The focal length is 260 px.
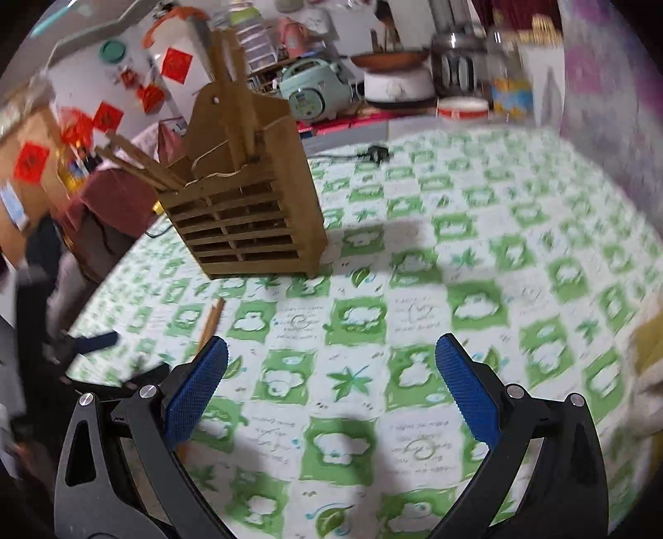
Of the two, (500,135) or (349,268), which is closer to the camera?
(349,268)

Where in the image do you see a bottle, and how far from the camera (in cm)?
(507, 83), 34.5 cm

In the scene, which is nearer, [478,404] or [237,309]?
[478,404]

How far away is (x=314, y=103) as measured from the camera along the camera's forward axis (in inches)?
25.52

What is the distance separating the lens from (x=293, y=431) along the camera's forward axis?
0.446ft

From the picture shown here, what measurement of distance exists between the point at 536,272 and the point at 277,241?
0.226 metres

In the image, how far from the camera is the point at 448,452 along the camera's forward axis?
102mm

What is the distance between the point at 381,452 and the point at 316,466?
39 mm

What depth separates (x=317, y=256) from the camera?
0.790 ft

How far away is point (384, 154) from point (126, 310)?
478 mm

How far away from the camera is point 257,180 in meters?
0.176

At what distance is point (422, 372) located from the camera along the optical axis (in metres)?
0.143

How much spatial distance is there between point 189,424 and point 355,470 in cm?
9.7

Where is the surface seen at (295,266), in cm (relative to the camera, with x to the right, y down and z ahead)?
(-3.4, 0.1, 23.2)

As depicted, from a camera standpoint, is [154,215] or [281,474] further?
[154,215]

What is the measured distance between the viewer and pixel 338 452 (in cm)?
12.0

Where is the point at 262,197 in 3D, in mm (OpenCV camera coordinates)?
(-54, -52, 185)

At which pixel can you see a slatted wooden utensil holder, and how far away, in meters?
(248, 224), 0.216 meters

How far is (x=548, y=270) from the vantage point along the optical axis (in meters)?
0.157
